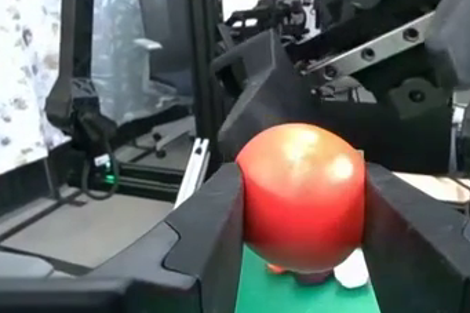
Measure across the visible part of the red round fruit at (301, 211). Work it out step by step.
Real span ≈ 3.1 cm
Opposite edges: (301, 123), (301, 270)
Apparent span = 270 - 123 = 147 px
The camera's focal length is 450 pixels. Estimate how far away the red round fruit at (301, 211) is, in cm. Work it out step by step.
Distance from the camera = focal length · real span / apparent span = 450 · 3.1 / 147 = 9.5 cm
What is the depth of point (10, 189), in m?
2.35
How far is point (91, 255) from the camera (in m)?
2.03
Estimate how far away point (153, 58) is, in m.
3.13
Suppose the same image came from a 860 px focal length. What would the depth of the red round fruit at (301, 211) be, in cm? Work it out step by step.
Distance from the camera = focal length · real span / apparent span = 860 · 3.1 / 147 = 18.1 cm
